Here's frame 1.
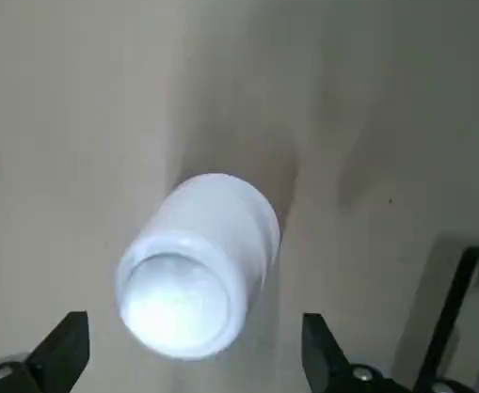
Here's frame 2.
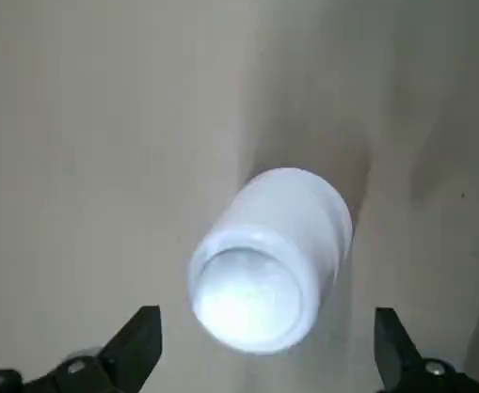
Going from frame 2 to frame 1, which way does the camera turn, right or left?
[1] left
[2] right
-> [2] right
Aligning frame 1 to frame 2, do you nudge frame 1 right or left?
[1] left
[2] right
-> [2] right
